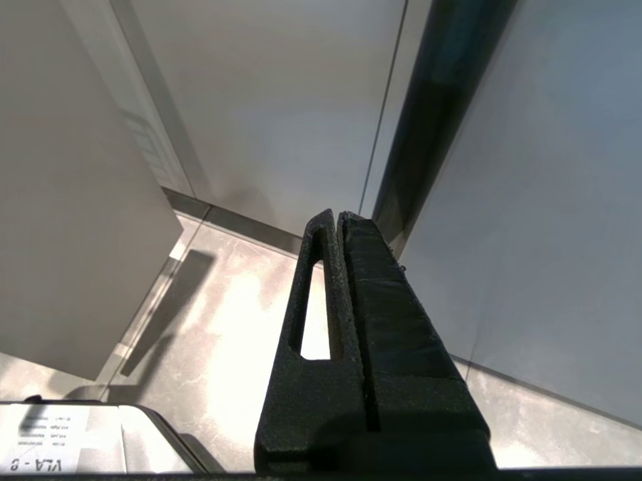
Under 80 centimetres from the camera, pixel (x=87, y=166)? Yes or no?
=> yes
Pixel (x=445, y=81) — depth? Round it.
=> approximately 38 centimetres
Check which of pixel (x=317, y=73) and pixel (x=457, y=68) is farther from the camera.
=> pixel (x=317, y=73)
